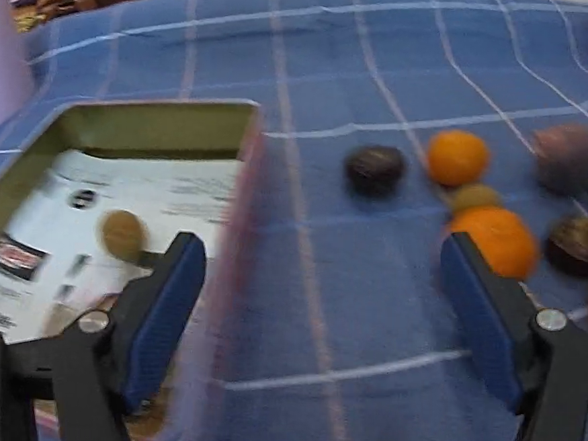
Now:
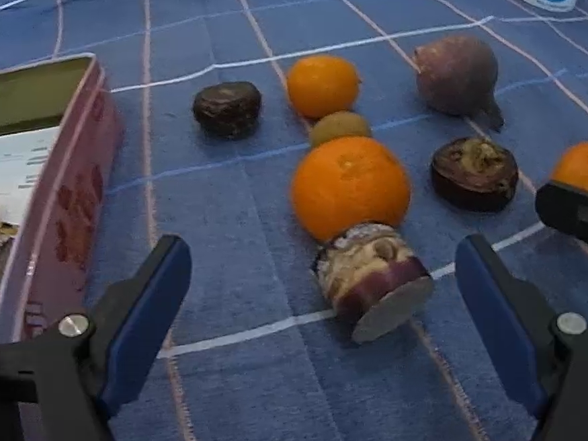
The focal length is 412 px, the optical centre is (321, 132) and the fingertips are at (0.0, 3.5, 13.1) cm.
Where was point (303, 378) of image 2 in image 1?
[442, 402]
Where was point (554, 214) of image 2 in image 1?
out of view
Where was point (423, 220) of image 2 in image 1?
[538, 281]
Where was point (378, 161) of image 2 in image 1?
[516, 230]
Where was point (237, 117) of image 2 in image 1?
[388, 179]
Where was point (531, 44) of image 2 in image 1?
out of view
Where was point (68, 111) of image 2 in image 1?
[249, 154]
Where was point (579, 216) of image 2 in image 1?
out of view
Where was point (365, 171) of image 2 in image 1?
[508, 238]
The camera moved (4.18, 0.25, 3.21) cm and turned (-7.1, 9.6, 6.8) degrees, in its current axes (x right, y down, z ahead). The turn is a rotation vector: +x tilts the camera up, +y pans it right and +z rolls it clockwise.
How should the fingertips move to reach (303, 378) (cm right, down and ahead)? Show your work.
In image 1: (442, 402)
Lens distortion: too large to triangulate
Depth ≈ 11.9 cm
Right of the camera ≈ -0.6 cm
Down from the camera ≈ 8.1 cm
Offset = (right, down, depth) − fingertips = (-0.6, 8.1, 11.9) − (0.0, 3.5, 13.1) = (-0.6, 4.6, -1.2) cm
Between the fingers? no
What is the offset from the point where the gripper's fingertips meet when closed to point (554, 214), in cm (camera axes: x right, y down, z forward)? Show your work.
In image 1: out of view, so can't triangulate
Depth ≈ 13.9 cm
Right of the camera ≈ 9.0 cm
Down from the camera ≈ 3.2 cm
Offset = (right, down, depth) − fingertips = (9.0, 3.2, 13.9) − (0.0, 3.5, 13.1) = (9.0, -0.3, 0.8) cm
Between the fingers? no
